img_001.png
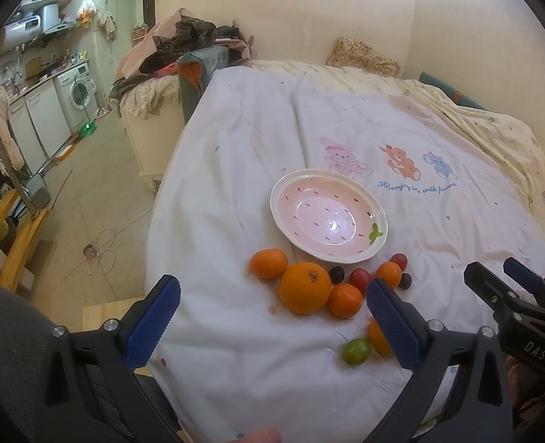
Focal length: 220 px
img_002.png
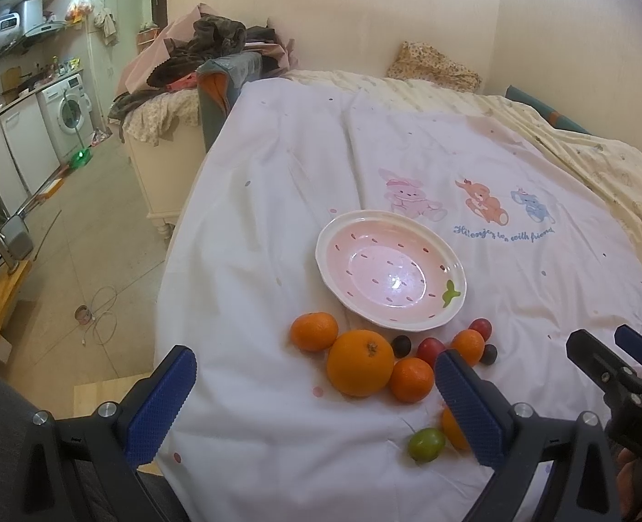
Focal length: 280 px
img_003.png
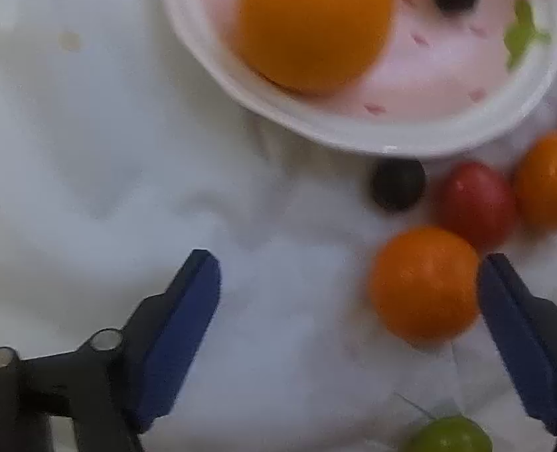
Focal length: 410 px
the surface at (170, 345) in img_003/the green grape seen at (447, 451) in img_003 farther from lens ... The green grape seen at (447, 451) in img_003
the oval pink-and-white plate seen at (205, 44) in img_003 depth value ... 14.0 centimetres
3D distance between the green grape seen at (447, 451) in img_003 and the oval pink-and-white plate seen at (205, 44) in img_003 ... 17.7 centimetres
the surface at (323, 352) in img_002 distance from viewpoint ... 26.4 centimetres
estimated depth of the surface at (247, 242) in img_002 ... 33.6 centimetres
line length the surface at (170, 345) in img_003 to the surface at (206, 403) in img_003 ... 6.7 centimetres
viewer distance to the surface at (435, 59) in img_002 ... 130.9 centimetres
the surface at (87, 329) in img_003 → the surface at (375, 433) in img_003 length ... 11.7 centimetres
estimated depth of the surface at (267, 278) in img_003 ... 15.6 centimetres
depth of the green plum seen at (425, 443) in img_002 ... 18.4 centimetres
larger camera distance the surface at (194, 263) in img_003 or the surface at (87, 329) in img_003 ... The surface at (87, 329) in img_003
